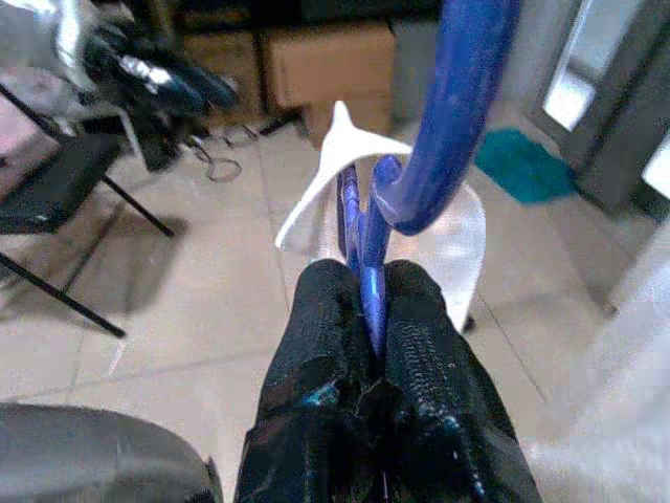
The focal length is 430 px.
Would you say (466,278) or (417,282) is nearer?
(417,282)

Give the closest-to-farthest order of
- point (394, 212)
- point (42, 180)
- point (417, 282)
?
point (394, 212)
point (417, 282)
point (42, 180)

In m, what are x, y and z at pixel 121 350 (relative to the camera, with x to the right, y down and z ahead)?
(-0.510, 0.250, 0.993)

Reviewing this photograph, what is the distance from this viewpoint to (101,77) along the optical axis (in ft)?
0.95

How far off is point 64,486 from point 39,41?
33.6 centimetres

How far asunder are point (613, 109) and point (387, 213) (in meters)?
1.38

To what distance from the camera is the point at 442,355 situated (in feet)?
0.20

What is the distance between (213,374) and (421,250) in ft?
2.98

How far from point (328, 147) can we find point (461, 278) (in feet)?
0.23

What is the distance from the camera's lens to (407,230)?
0.195 ft

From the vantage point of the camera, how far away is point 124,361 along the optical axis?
0.98 m

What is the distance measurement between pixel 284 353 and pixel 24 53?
359 millimetres

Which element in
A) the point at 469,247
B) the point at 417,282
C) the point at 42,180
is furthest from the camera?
the point at 42,180

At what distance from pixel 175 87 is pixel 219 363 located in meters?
0.81

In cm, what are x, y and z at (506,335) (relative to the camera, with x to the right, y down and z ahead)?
(40.8, 21.6, 100.2)

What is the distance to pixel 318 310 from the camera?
0.07 m

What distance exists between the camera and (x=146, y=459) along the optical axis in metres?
0.39

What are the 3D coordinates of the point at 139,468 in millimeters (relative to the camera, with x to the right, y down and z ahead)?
(-180, 205, 382)

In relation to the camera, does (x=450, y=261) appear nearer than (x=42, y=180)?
Yes

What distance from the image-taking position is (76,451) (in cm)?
34.3

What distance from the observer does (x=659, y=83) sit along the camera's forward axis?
1.03 meters

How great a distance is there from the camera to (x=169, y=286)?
3.689 ft

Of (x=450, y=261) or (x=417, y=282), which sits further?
(x=450, y=261)
